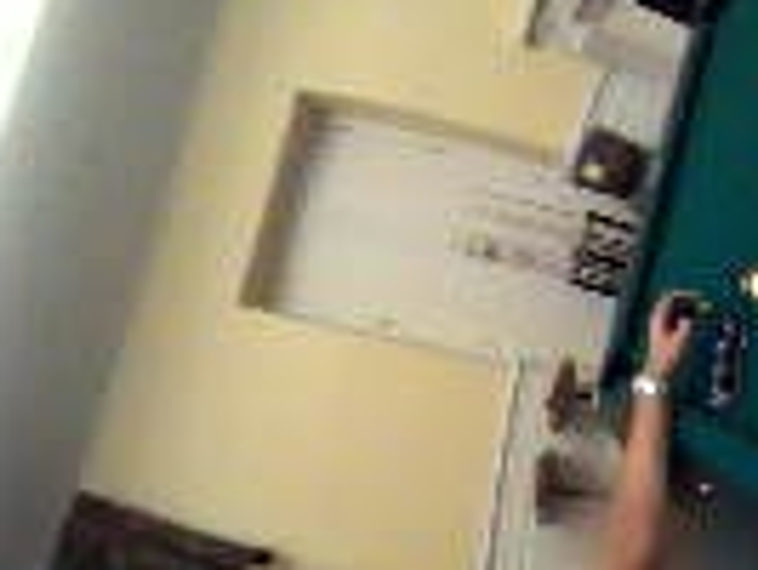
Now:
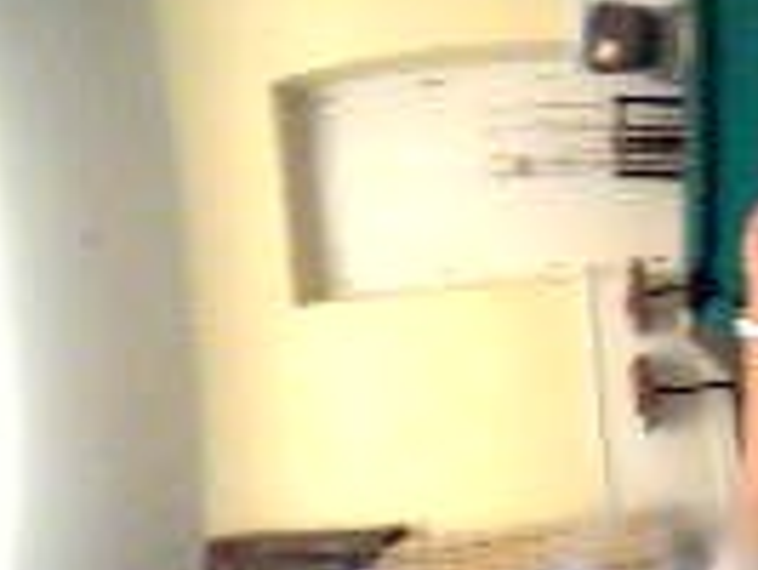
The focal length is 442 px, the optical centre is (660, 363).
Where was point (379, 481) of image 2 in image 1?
[260, 500]
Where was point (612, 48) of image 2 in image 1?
[598, 170]
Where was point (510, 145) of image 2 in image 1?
[482, 227]
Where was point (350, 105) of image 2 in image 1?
[358, 141]
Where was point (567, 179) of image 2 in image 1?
[524, 272]
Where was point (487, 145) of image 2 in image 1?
[462, 221]
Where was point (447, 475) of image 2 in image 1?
[329, 517]
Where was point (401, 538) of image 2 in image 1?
[265, 563]
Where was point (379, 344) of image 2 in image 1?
[304, 367]
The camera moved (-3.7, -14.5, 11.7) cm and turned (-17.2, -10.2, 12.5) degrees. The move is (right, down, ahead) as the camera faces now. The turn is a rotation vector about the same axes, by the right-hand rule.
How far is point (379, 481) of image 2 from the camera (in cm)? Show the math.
Match in image 1: (260, 500)
Lens distortion: too large to triangulate
Depth ≈ 240.1 cm
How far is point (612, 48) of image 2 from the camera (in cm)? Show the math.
Match in image 1: (598, 170)
Lens distortion: too large to triangulate
Depth ≈ 207.1 cm
